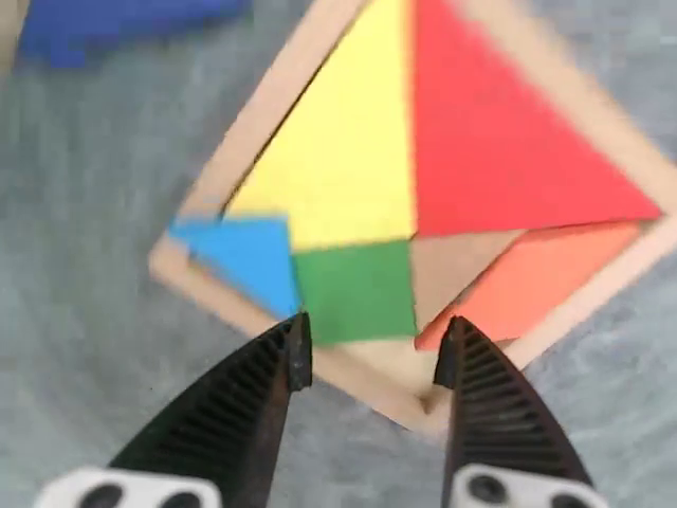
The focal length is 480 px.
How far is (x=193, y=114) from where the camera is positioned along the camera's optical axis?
0.455ft

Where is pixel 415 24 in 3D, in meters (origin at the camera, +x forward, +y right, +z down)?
(0.118, 0.016, -0.056)

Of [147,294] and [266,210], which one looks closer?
[266,210]

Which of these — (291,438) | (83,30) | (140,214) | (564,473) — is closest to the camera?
(564,473)

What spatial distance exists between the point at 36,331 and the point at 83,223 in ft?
0.173

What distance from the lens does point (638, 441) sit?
19.8cm

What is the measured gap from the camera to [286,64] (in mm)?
122

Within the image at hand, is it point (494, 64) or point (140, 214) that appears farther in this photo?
point (140, 214)

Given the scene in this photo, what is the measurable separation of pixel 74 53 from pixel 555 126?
13.1 centimetres

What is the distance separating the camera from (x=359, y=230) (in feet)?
0.472

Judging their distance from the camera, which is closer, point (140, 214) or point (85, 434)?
point (140, 214)

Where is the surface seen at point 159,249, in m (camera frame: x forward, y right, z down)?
(0.150, -0.060, -0.002)

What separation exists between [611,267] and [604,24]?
0.069 meters

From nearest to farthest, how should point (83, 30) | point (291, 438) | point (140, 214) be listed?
1. point (83, 30)
2. point (140, 214)
3. point (291, 438)

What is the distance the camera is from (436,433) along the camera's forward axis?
7.79 inches

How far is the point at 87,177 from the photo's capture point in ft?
0.484

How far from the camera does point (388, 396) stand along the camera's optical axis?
0.180 meters

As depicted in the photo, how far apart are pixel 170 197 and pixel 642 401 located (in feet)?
0.627

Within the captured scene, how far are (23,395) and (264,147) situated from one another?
149mm

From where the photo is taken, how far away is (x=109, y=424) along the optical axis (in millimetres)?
198

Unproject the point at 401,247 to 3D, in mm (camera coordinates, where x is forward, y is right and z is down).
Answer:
(146, 16, -2)

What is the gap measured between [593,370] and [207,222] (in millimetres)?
150

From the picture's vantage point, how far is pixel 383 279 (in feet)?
0.498
